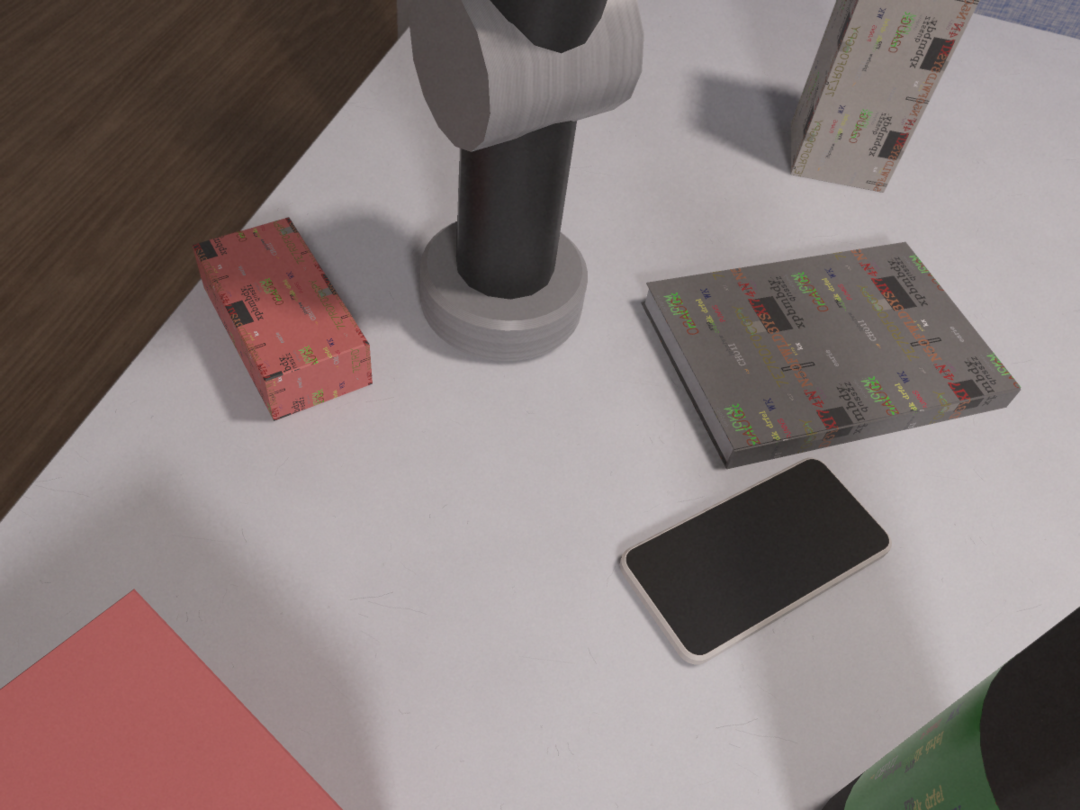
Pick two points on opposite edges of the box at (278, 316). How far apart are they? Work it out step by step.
Real size ≈ 6.3 cm
Edge pixels: (231, 341), (333, 288)
Apparent size = √((333 - 231)² + (341 - 288)²) = 115 px
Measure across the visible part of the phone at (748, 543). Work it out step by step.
Real size ≈ 6.8 cm
Edge pixels: (723, 500), (789, 611)
Apparent size = √((789 - 723)² + (611 - 500)²) = 129 px
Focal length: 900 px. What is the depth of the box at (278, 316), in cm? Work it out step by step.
Distance from the camera = focal length · real size / apparent size = 900 · 6.3 / 115 = 49.3 cm
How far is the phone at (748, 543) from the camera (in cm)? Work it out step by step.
Distance from the camera = focal length · real size / apparent size = 900 · 6.8 / 129 = 47.4 cm
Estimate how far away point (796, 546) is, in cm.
47.5
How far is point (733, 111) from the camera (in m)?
0.734
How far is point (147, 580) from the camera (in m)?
0.436
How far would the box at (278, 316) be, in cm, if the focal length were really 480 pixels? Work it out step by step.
Distance from the camera = focal length · real size / apparent size = 480 · 6.3 / 115 = 26.3 cm
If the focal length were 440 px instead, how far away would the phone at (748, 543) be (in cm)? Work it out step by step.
Distance from the camera = focal length · real size / apparent size = 440 · 6.8 / 129 = 23.2 cm
